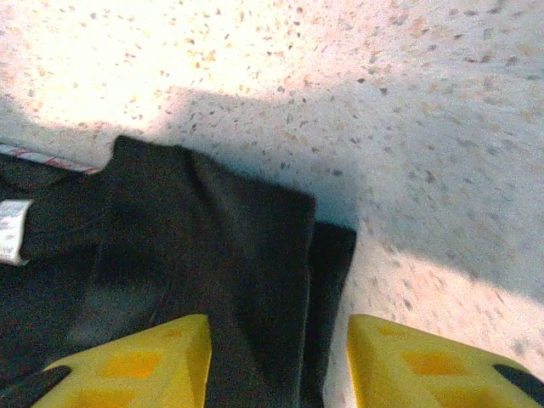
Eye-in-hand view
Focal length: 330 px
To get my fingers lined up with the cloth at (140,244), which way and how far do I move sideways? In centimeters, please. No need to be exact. 5 centimetres to the left
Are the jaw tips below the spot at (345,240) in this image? yes
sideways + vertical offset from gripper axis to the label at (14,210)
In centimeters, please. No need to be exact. 12 centimetres to the left / 1 centimetre up
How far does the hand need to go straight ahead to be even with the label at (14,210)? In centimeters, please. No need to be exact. around 6 centimetres
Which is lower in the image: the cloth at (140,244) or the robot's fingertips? the robot's fingertips
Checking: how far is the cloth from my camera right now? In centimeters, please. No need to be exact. around 12 centimetres
